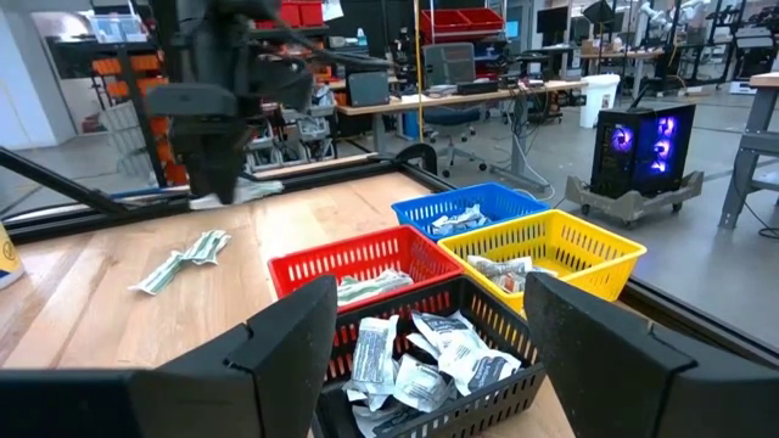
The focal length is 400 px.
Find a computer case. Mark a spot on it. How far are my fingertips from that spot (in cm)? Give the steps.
Where the fingertips would meet: pixel (429, 290), depth ≈ 10.9 cm
Computer case: pixel (642, 140), depth ≈ 216.2 cm
Ahead = object depth - fingertip depth = 216.2 - 10.9 = 205.3 cm
Right of the fingertips ≈ 137.5 cm
Down from the fingertips ≈ -47.2 cm
Distance = √(ahead² + right² + down²) = √(205.3² + 137.5² + (-47.2)²) = 251.6 cm
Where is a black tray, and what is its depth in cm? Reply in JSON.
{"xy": [477, 411], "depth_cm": 24.0}
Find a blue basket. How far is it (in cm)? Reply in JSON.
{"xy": [504, 205], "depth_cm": 50.3}
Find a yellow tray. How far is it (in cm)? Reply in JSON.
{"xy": [590, 256], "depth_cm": 38.8}
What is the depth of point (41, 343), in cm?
37.3
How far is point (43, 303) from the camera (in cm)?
44.1
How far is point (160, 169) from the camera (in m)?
2.54
